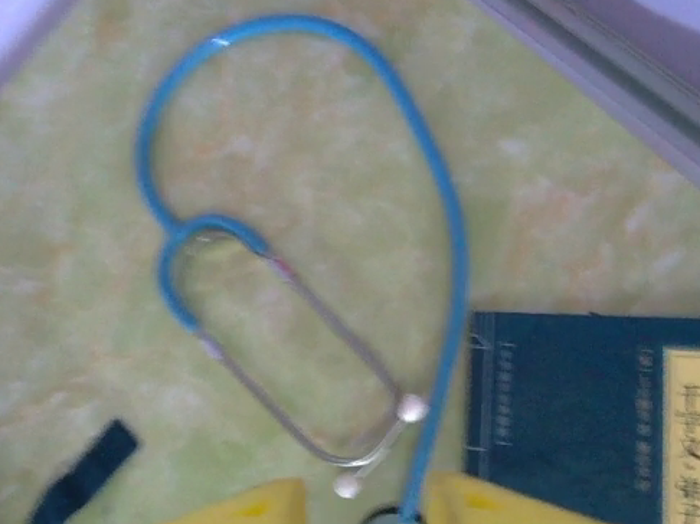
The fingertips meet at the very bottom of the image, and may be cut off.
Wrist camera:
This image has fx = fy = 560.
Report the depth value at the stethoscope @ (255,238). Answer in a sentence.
From the viewpoint of this photo, the stethoscope @ (255,238) is 327 mm away.
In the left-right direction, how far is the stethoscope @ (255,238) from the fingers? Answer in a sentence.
The left/right displacement of the stethoscope @ (255,238) relative to the tool tip is 60 mm to the left.
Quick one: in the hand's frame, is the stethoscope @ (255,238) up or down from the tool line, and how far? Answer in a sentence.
The up/down move of the end effector in its own frame that lines it up with the stethoscope @ (255,238) is 42 mm down.
